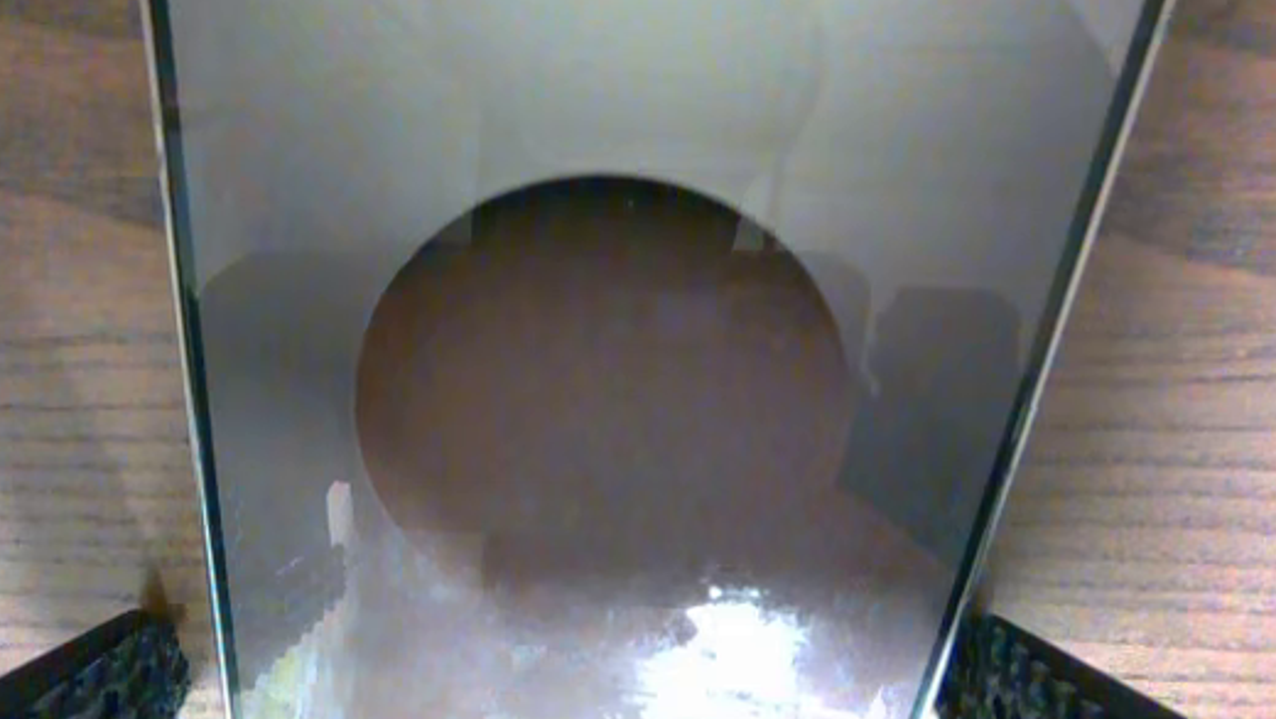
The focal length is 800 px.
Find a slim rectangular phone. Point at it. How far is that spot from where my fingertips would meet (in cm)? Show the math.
Where the fingertips would meet: pixel (558, 660), depth ≈ 9.5 cm
Slim rectangular phone: pixel (634, 202), depth ≈ 6.6 cm
Forward = object depth - fingertip depth = 6.6 - 9.5 = -2.9 cm
Right of the fingertips ≈ 0.7 cm
Down from the fingertips ≈ -4.8 cm
Distance = √(forward² + right² + down²) = √((-2.9)² + 0.7² + (-4.8)²) = 5.7 cm
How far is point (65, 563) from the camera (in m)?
0.090
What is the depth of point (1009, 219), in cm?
6.6
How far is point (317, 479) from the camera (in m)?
0.077
